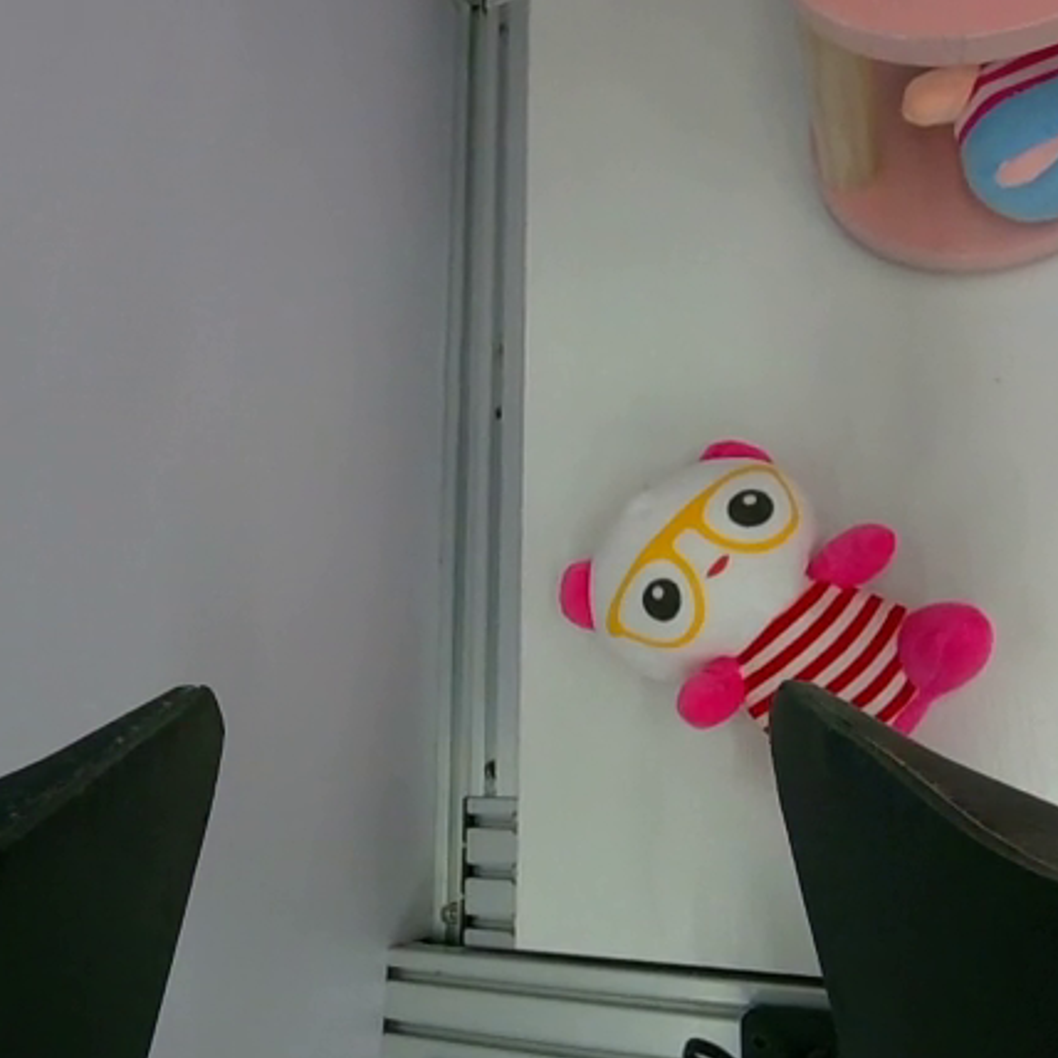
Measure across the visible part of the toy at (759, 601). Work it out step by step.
True size ≈ 17.1 cm
Edge pixels: (637, 495), (908, 730)
Size in the image = √((908 - 637)² + (730 - 495)²) = 359 px
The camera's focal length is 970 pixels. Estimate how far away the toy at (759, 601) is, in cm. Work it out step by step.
Depth = focal length × true size / size in the image = 970 × 17.1 / 359 = 46.2 cm
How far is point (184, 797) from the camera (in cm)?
13.4
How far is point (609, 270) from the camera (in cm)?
61.0
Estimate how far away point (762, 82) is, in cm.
58.7
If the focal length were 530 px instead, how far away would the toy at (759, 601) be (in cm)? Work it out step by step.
Depth = focal length × true size / size in the image = 530 × 17.1 / 359 = 25.2 cm
